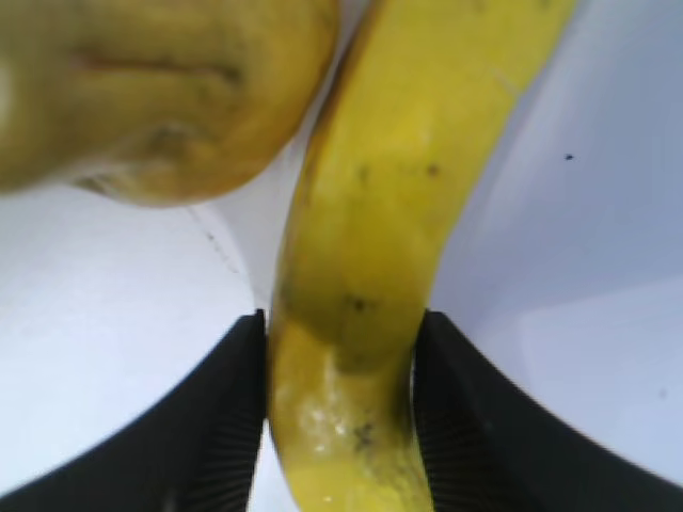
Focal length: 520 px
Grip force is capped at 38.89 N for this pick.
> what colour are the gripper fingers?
Black
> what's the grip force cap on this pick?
38.89 N
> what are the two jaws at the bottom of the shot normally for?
They're for gripping and holding objects.
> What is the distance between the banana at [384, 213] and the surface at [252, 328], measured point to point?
4 centimetres
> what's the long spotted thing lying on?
It's lying on a white surface.
